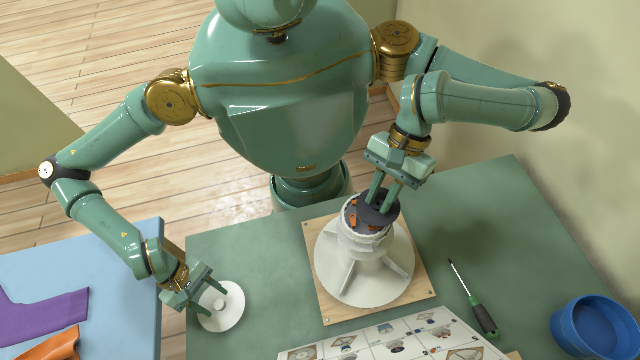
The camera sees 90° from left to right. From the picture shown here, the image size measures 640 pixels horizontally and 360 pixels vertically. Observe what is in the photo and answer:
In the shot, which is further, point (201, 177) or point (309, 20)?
point (201, 177)

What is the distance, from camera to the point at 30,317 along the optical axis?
0.773 metres

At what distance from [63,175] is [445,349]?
862 millimetres

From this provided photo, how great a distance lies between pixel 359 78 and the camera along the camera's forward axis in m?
0.686

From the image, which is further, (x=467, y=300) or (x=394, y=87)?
(x=394, y=87)

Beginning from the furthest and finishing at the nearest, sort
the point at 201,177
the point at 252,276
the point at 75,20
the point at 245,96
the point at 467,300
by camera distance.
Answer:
the point at 75,20
the point at 201,177
the point at 252,276
the point at 467,300
the point at 245,96

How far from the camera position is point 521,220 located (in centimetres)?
89.5

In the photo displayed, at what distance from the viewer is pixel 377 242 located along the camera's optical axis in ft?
2.288

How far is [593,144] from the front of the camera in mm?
761

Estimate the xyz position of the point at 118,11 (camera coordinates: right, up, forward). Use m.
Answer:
(-1.909, 1.596, 3.040)

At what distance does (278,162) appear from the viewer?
0.879m

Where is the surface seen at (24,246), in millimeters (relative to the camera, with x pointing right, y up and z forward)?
(-1655, -372, 1797)

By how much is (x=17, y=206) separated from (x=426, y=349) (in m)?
2.439

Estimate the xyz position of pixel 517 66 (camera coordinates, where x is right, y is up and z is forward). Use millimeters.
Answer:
(578, 332, 940)

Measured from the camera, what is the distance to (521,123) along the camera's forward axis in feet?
1.776

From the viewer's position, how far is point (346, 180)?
1210 millimetres

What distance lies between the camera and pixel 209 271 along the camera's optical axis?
74.9 centimetres

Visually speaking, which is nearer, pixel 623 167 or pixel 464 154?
pixel 623 167

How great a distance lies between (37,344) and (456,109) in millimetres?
1020

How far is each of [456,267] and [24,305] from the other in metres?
1.091

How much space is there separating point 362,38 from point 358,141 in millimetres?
1353

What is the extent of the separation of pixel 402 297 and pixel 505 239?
332 mm

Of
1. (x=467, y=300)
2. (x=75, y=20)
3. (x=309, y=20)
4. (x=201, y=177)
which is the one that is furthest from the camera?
(x=75, y=20)
